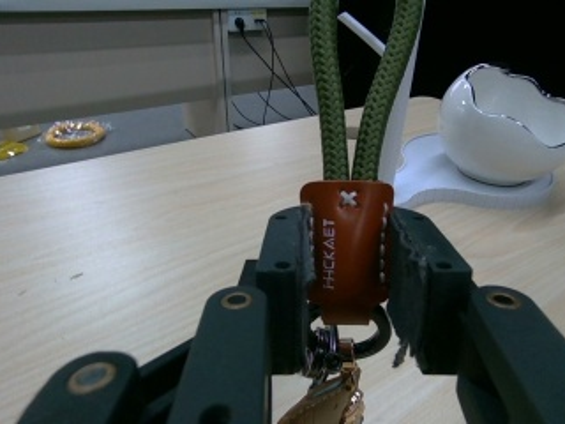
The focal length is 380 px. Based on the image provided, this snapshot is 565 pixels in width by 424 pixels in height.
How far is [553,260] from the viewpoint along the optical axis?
297mm

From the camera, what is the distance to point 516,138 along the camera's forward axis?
32.1 centimetres

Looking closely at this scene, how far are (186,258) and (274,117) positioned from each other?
2.022 meters

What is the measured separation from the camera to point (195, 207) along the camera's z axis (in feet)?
1.196

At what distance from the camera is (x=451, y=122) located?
14.40 inches

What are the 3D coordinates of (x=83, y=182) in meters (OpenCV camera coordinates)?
(-0.200, -0.030, 0.406)

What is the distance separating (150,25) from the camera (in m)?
1.419

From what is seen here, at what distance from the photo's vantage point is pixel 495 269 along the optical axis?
0.289 meters

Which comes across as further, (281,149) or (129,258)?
(281,149)

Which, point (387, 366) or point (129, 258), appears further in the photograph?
point (129, 258)

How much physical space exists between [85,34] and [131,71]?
0.181 meters

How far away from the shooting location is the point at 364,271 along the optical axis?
95mm

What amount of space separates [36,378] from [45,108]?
1.457 m

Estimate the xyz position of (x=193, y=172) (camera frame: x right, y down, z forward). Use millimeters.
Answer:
(-95, -43, 425)

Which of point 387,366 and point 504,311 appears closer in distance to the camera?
point 504,311

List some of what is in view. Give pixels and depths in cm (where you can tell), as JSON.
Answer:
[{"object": "yellow ring", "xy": [75, 135]}, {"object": "white egg-shaped bowl", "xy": [509, 119], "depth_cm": 31.8}, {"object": "tan tag", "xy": [336, 391], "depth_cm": 9.0}]

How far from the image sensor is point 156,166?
43.5 cm

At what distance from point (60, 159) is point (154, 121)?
60.1 centimetres
